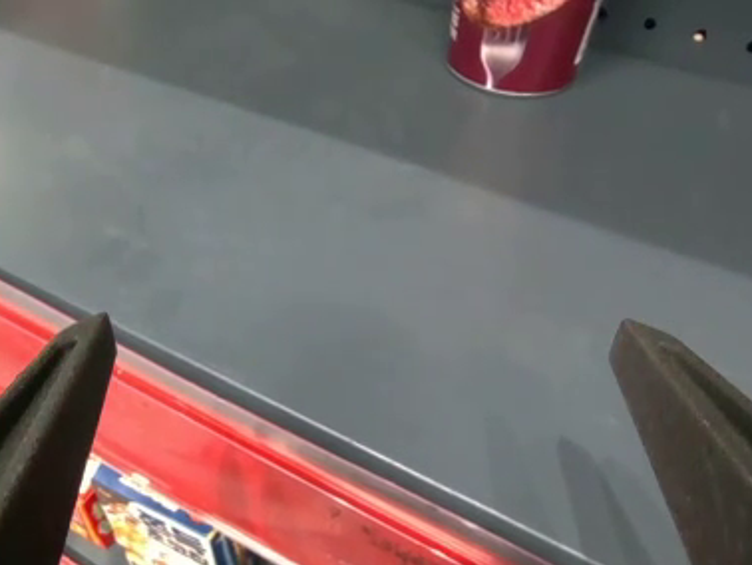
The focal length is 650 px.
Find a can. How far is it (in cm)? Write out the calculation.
Position in the image: (520, 38)
Edge pixels: (450, 47), (583, 47)
Apparent size = 583 - 450 = 133 px
Actual size ≈ 6.3 cm
Depth = focal length * actual size / apparent size = 650 * 6.3 / 133 = 30.8 cm
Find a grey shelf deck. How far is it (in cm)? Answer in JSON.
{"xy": [378, 237], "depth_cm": 23.8}
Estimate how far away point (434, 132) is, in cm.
28.8
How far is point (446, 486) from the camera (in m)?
0.17
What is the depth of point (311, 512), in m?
0.18
